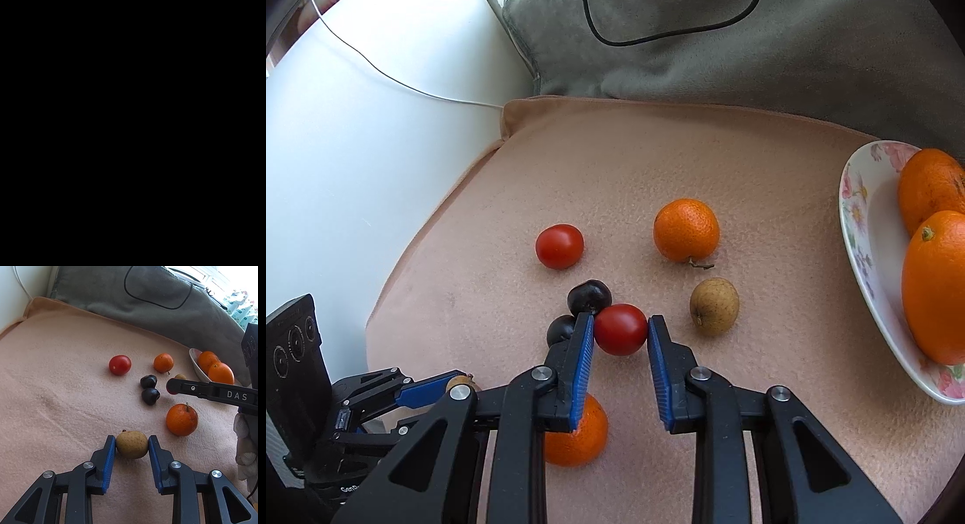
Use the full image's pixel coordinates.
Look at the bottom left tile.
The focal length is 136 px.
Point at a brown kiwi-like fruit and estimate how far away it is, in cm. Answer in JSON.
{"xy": [132, 444], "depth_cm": 10.8}
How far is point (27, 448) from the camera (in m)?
0.090
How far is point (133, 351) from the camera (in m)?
0.250
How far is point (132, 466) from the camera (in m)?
0.120
